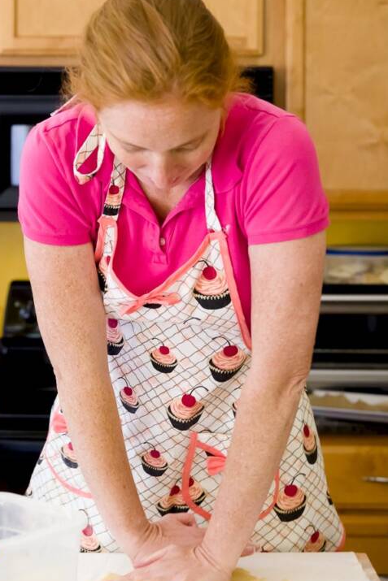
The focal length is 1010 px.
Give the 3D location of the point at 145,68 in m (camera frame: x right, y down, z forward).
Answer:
(-0.05, -0.24, 1.06)

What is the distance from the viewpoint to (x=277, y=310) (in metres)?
1.23

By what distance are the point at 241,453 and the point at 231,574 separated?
148 millimetres

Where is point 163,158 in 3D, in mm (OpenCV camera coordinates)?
(-35, -149, 1130)

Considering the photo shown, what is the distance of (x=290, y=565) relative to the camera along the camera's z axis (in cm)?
130

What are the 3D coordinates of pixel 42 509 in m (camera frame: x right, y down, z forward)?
(-0.15, 0.21, 0.97)

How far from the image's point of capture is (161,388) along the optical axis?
1479mm

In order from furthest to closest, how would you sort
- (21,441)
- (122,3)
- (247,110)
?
(21,441)
(247,110)
(122,3)

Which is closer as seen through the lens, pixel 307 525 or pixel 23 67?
pixel 307 525

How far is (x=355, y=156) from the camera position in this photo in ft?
8.77

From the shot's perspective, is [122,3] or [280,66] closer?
[122,3]

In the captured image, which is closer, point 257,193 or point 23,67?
point 257,193

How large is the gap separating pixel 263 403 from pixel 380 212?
1558 mm

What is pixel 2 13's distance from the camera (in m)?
2.65

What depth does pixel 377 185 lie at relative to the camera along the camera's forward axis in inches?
106

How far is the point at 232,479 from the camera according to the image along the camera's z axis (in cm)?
127

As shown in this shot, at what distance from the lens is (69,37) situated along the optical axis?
265 cm

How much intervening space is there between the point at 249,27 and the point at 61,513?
1936 millimetres

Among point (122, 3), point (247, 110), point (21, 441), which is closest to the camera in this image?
point (122, 3)

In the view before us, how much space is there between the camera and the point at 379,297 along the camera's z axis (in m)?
2.64

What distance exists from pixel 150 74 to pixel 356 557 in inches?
26.8

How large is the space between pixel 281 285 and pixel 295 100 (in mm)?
1516

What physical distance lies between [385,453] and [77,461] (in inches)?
48.6
